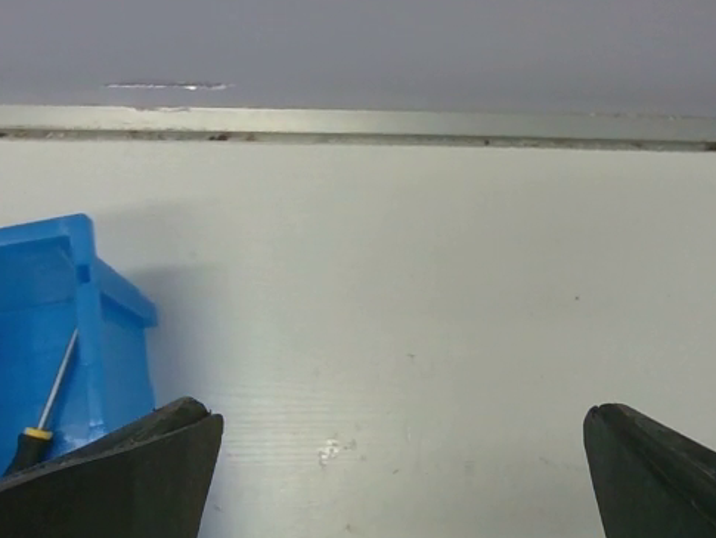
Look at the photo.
**Question:** Sideways distance, fingertips to the screwdriver at <36, 436>, in cm? Number only. Use signs: + is left.
**Answer:** 25.0

**Question:** How far is the screwdriver at <36, 436> beyond where the jaws currently end, along the gripper axis, in cm? Number only.
**Answer:** 14.0

